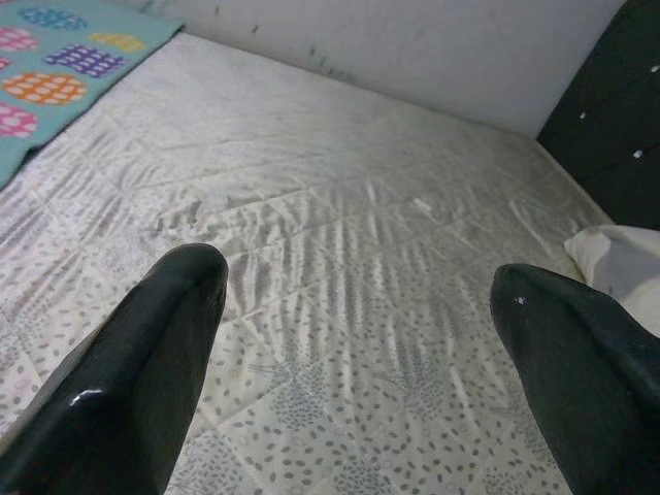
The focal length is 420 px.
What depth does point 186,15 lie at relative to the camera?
121.7cm

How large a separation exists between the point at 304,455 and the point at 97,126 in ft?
2.10

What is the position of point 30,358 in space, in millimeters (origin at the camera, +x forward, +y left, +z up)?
(393, 286, -103)

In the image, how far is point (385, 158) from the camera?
969 millimetres

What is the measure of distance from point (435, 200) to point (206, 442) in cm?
66.6

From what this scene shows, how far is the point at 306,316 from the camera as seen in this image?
0.53m

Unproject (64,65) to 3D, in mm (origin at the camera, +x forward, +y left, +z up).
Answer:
(831, 539, 365)

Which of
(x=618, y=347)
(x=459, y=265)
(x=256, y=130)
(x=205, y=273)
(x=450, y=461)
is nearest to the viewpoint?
(x=618, y=347)

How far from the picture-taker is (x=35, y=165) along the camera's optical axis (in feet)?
1.95

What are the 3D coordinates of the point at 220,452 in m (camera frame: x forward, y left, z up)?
(0.377, 0.103, -0.183)

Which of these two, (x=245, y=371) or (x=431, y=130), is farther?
(x=431, y=130)

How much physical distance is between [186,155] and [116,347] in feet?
2.38

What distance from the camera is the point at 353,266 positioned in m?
0.63

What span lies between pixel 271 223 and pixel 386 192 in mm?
287

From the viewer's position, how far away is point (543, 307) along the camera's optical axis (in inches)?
3.21

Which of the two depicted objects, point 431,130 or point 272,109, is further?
point 431,130

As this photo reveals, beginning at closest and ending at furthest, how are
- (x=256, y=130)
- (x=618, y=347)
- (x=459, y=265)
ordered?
(x=618, y=347) → (x=459, y=265) → (x=256, y=130)

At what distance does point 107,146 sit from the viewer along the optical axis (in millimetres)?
678

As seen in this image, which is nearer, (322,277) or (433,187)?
(322,277)

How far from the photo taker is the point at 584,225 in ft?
3.38

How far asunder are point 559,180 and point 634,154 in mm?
189

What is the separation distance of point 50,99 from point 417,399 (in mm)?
770

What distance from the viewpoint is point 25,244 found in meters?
0.49
